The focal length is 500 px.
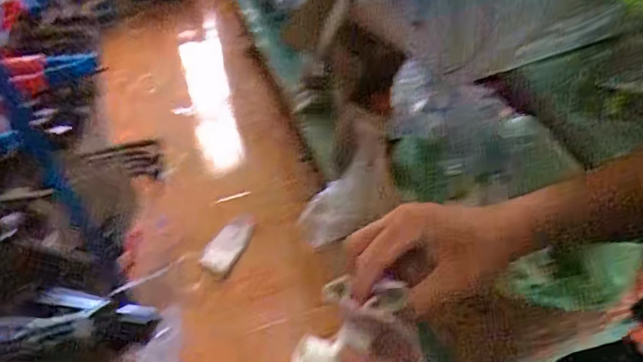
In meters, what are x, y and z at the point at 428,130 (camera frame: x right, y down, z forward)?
(0.166, -0.079, 0.779)

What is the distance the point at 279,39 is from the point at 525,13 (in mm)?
1417

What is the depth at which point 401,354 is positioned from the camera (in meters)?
0.359

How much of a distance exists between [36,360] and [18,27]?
1.045 meters

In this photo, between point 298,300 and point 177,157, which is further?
point 177,157

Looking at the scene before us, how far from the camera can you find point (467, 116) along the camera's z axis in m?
0.784

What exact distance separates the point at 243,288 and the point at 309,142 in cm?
44.7

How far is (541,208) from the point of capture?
39.4 centimetres

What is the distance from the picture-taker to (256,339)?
116.9cm

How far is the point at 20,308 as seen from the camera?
876 millimetres

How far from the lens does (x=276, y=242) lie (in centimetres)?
128.6

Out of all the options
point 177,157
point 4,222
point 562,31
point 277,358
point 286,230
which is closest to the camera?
point 562,31

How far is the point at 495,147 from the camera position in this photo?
0.775 metres

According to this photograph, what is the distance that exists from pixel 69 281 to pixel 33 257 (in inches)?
3.76

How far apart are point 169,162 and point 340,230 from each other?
2.065ft

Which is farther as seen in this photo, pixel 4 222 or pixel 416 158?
pixel 4 222

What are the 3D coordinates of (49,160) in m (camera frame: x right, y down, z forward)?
(-0.429, -0.033, 0.794)

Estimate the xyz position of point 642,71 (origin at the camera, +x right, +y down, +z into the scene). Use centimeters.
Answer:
(32.4, -11.0, 50.8)

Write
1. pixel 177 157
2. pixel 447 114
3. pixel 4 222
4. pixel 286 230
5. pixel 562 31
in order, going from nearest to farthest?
1. pixel 562 31
2. pixel 447 114
3. pixel 4 222
4. pixel 286 230
5. pixel 177 157

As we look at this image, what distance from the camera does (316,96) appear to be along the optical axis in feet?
4.221

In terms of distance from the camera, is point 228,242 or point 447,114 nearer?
point 447,114

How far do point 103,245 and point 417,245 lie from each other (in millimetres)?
877

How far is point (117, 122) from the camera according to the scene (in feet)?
5.367
